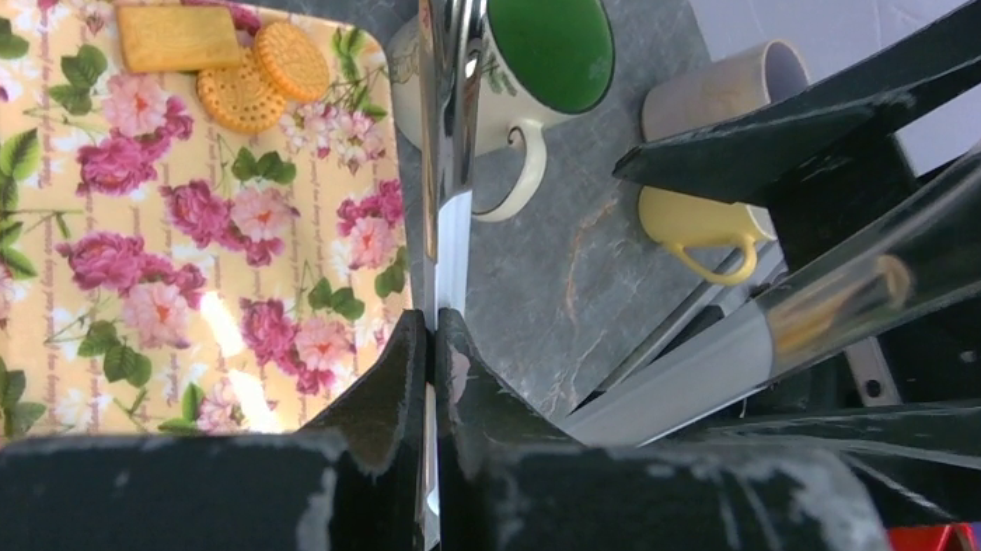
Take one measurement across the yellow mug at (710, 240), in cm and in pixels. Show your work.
Physical size ~ 9.2 cm
Edges: (642, 228), (756, 248)
Apparent size = sqrt((756 - 642)**2 + (248 - 228)**2) = 116 px
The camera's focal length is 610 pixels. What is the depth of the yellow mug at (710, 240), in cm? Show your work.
Depth = focal length * physical size / apparent size = 610 * 9.2 / 116 = 48.4 cm
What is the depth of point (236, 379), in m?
0.316
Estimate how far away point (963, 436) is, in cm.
14.1
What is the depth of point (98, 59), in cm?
29.8
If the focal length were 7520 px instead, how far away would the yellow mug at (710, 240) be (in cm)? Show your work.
Depth = focal length * physical size / apparent size = 7520 * 9.2 / 116 = 596.4 cm
